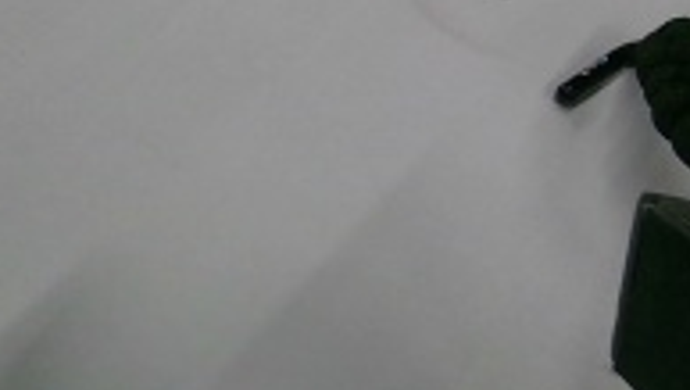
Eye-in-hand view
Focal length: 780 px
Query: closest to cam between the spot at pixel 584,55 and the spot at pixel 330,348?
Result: The spot at pixel 330,348.
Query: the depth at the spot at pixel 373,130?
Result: About 145 millimetres.
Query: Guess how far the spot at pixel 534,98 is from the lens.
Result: About 157 millimetres.
